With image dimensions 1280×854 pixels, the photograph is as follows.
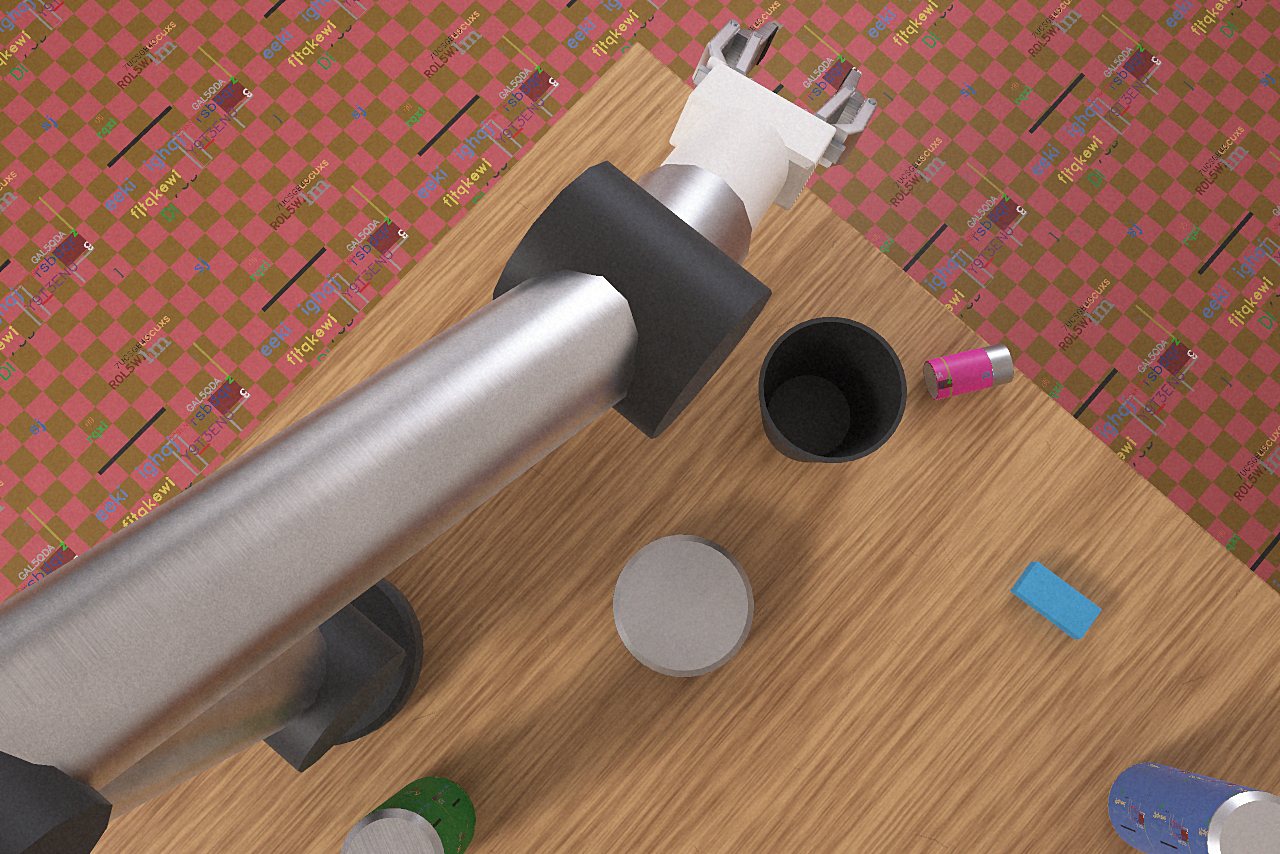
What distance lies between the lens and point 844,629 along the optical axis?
2.444 ft

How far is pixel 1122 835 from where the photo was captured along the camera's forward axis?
0.71 m

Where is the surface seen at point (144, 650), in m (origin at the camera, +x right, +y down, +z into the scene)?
(-0.144, 0.065, 0.346)

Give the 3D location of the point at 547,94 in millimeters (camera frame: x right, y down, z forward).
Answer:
(-112, -404, 1445)

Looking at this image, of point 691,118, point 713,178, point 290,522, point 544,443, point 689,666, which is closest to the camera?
point 290,522

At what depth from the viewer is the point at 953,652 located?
744 millimetres

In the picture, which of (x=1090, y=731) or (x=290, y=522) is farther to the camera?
(x=1090, y=731)

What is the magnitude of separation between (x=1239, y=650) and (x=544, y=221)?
0.54m

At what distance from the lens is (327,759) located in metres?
0.73

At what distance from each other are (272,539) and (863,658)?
461mm

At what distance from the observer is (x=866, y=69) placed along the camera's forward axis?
1456 millimetres

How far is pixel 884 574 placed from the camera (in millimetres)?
751

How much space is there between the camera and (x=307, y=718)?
0.59m

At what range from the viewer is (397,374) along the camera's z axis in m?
0.42

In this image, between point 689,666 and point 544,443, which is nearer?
point 544,443

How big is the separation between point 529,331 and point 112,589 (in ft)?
0.56

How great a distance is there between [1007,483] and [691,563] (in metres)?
0.21
